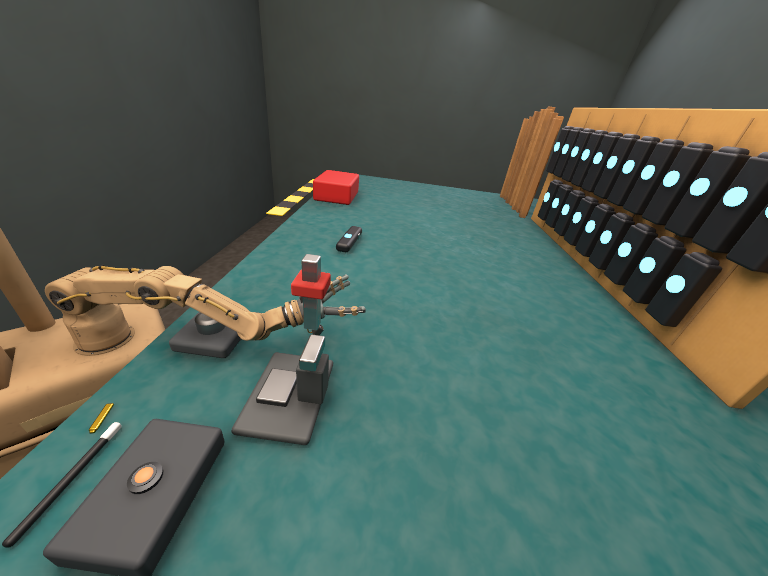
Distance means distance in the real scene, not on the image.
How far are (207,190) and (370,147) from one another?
1.754 m

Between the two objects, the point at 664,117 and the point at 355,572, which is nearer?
the point at 355,572

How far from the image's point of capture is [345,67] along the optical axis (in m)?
2.979

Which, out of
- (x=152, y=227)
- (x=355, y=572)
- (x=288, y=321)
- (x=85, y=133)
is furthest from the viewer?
(x=152, y=227)

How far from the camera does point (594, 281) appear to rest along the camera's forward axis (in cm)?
124.1

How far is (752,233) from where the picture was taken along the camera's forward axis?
2.229 ft

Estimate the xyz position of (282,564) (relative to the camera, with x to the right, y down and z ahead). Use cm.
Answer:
(-13.3, 36.4, 39.4)

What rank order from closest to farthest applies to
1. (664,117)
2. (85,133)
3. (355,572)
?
1. (355,572)
2. (664,117)
3. (85,133)

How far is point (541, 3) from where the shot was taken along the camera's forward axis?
2627mm

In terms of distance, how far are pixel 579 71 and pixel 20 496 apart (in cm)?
413.0

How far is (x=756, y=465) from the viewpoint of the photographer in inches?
23.54

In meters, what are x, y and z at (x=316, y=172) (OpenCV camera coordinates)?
(-0.795, -1.360, 3.525)

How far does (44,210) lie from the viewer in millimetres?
1324

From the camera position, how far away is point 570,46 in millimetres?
2760

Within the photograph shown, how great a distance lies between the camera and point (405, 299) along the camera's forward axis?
3.164 ft

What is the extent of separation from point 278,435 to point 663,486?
69.6 cm

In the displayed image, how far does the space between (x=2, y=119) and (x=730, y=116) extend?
7.964 feet

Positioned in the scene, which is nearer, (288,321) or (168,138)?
(288,321)

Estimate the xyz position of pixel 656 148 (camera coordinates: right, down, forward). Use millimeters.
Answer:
(885, -453, 973)

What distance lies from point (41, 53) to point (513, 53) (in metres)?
3.313

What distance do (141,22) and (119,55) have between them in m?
0.276

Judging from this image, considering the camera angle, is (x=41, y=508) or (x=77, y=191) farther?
(x=77, y=191)

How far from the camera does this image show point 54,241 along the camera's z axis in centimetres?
138.0
